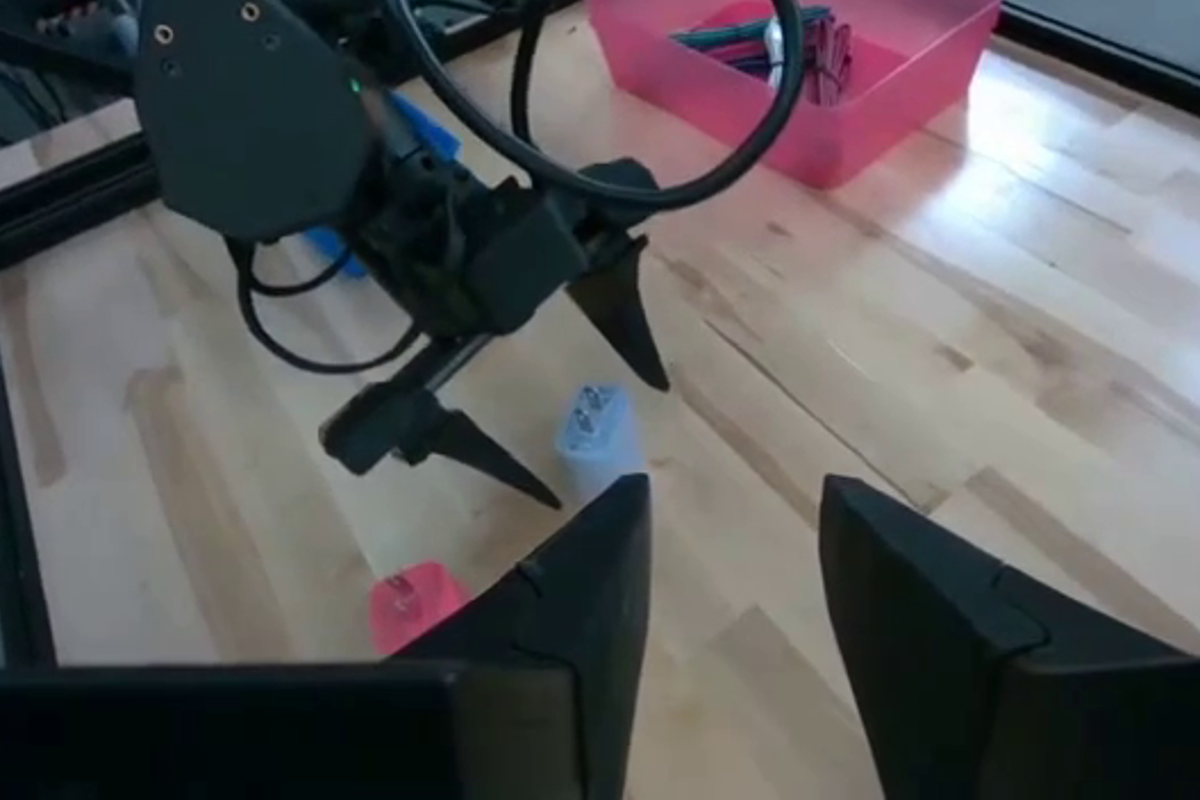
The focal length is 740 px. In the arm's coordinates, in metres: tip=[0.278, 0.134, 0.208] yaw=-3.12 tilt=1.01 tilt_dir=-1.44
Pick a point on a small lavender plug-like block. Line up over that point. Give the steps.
Small lavender plug-like block: pixel (596, 419)
Where the gripper would land: (801, 774)
Gap right in the image ≈ -0.080 m
Gap up in the image ≈ 0.145 m
Image right, in the arm's axes = (cos(yaw), sin(yaw)) = (cos(-3.12), sin(-3.12)) = (-1.000, -0.022)
Image up, in the arm's axes = (-sin(yaw), cos(yaw)) = (0.022, -1.000)
Move = gap right · image right + gap up · image up = -0.080 · (-1.000, -0.022) + 0.145 · (0.022, -1.000) = (0.083, -0.143) m
Target = tip + move = (0.278, 0.134) + (0.083, -0.143) = (0.361, -0.009) m
Length of the move = √(0.083² + (-0.143)²) = 0.165 m
Lined up before the move (within 0.02 m)? 0.165 ≥ 0.02, so no
